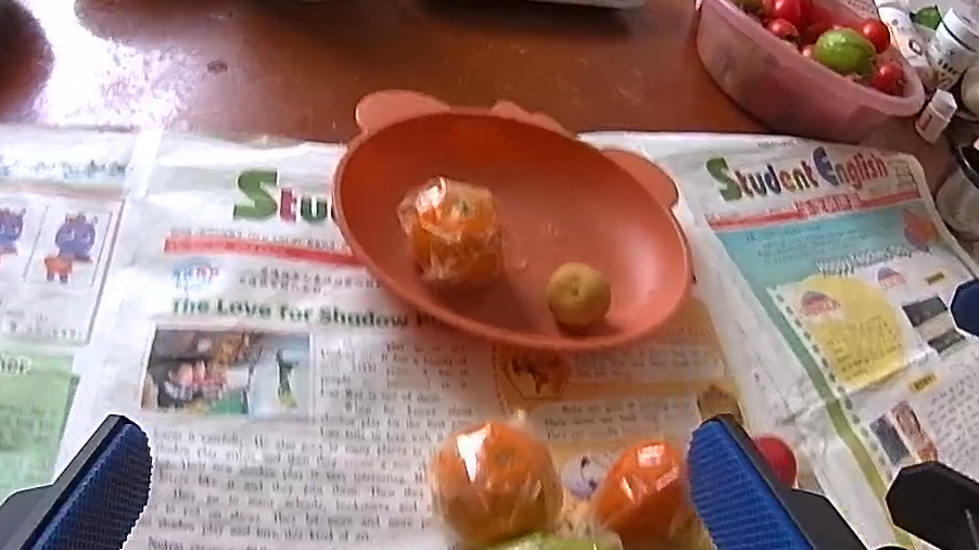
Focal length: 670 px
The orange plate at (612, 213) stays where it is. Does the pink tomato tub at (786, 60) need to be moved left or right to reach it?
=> left
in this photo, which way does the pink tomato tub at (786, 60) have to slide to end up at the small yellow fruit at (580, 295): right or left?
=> left
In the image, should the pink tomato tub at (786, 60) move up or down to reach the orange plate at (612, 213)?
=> down
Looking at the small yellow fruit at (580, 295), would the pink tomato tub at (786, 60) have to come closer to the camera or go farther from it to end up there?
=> closer
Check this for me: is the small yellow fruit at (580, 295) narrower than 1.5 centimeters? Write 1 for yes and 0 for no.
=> 0
